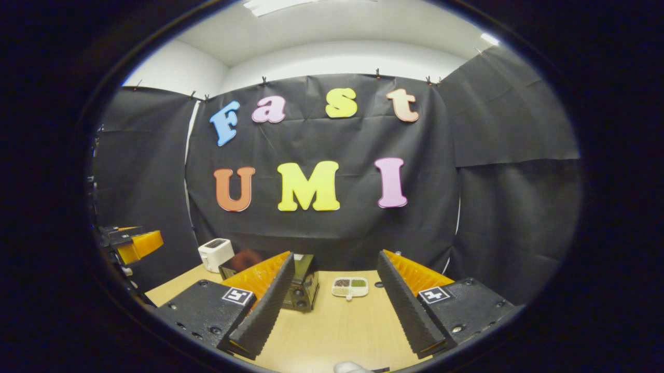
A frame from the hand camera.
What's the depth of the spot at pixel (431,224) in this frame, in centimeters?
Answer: About 80.9 centimeters from the camera.
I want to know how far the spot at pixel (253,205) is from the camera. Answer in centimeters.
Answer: That's 84.7 centimeters.
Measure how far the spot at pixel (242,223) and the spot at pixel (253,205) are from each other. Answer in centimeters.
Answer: They're about 13.4 centimeters apart.
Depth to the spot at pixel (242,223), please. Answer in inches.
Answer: The spot at pixel (242,223) sits about 32.4 inches away.
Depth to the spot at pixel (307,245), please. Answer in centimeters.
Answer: Somewhere near 87.4 centimeters.
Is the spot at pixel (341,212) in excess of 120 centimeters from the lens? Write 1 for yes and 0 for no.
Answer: 0
